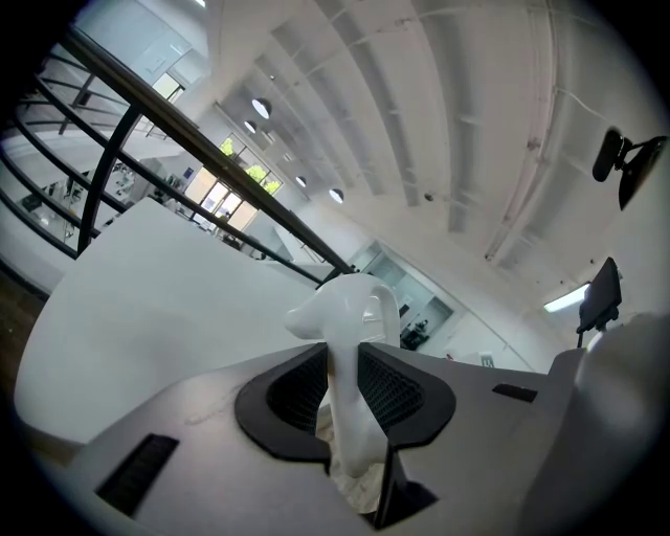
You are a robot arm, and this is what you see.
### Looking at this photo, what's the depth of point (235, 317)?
about 39.9 centimeters

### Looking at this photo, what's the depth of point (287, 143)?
about 606.1 centimeters

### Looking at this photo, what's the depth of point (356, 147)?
about 479.4 centimeters

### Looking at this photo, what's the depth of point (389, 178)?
about 512.8 centimeters

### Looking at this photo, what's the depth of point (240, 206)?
about 720.6 centimeters

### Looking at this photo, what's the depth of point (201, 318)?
about 29.8 centimeters

